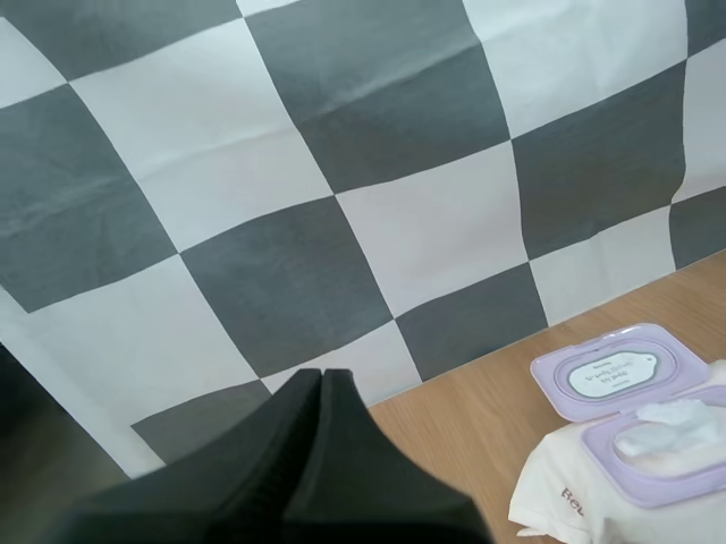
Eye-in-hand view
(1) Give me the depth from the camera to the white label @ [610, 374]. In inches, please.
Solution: It's 12.8 in away.
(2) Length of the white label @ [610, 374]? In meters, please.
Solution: About 0.067 m, I think.
